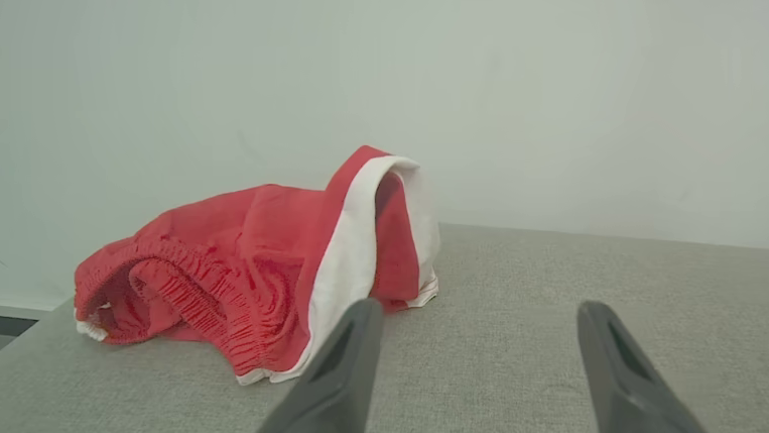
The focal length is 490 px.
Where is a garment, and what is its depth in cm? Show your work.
Position in the image: (239, 274)
Edges: (95, 339), (437, 226)
Size in pixels = sqrt((437 - 95)^2 + (339 - 226)^2) = 360 px
Physical size ≈ 22.2 cm
Depth = focal length * physical size / size in pixels = 490 * 22.2 / 360 = 30.2 cm
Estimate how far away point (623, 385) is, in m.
0.083
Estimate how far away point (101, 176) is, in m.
0.692
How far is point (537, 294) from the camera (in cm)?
35.9
